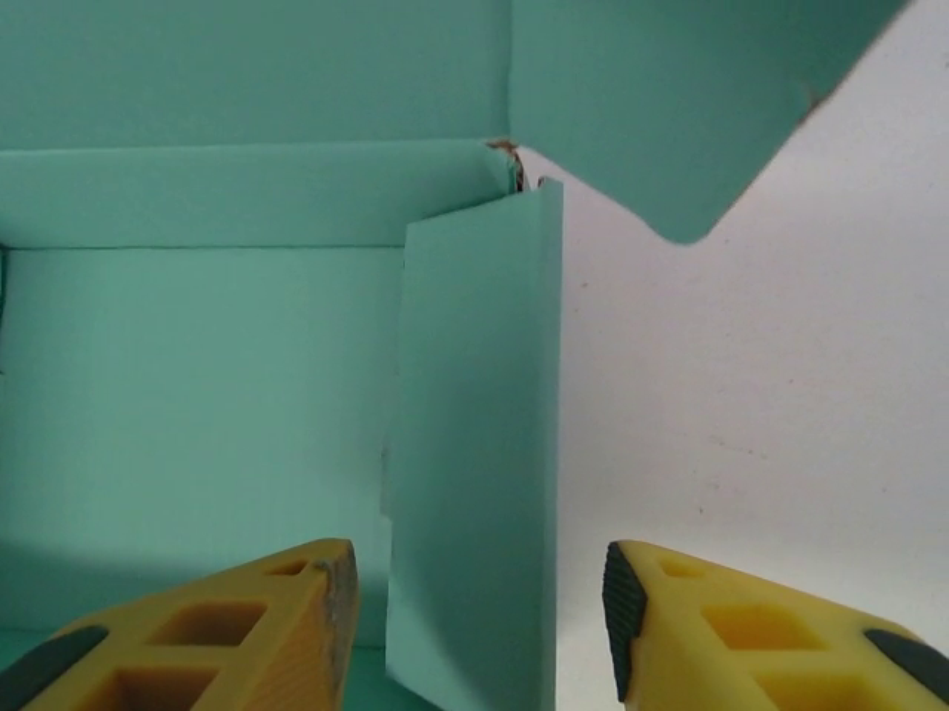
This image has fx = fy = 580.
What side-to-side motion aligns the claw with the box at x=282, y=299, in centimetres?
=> That's 5.1 centimetres left.
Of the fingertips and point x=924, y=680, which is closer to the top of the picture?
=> The fingertips are nearer the top of the picture than point x=924, y=680.
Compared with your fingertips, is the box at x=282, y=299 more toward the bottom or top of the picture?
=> The box at x=282, y=299 is closer to the top edge than the fingertips.
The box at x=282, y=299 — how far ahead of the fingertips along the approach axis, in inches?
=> That'd be 2.8 inches.
